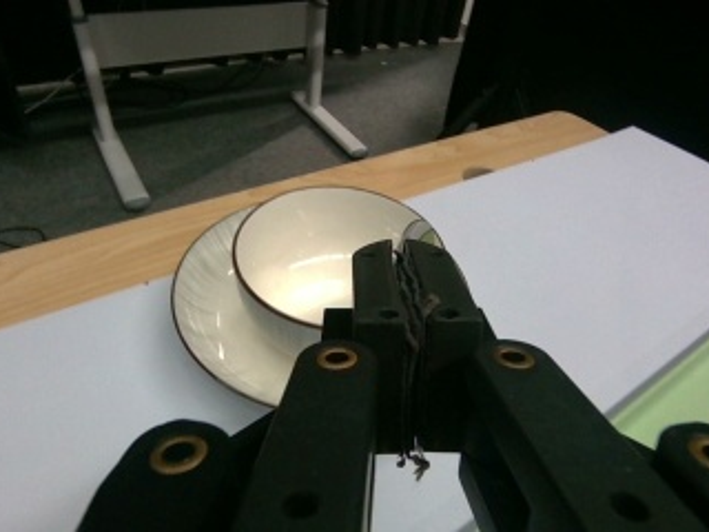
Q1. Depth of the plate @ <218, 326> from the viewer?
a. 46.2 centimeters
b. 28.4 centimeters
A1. b. 28.4 centimeters

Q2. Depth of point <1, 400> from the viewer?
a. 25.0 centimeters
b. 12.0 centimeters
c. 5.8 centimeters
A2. a. 25.0 centimeters

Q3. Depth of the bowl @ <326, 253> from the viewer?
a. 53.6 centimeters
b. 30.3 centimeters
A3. b. 30.3 centimeters

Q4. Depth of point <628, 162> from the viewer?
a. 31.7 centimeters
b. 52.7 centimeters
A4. b. 52.7 centimeters

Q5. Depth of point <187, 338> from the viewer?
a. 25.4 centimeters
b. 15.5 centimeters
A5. a. 25.4 centimeters

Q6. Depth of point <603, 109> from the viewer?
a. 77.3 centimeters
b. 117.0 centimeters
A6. b. 117.0 centimeters

